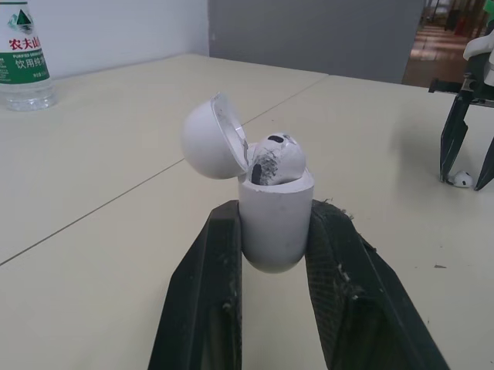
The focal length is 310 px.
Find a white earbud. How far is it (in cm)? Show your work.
Location: (279, 162)
Endpoints: (253, 159), (305, 159)
Apparent span = 305 - 253 = 52 px
Physical span: about 1.3 cm
Distance from the camera = focal length * physical span / apparent span = 310 * 1.3 / 52 = 7.8 cm
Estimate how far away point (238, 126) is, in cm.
8.0
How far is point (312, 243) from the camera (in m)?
0.079
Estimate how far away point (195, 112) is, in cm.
7.5
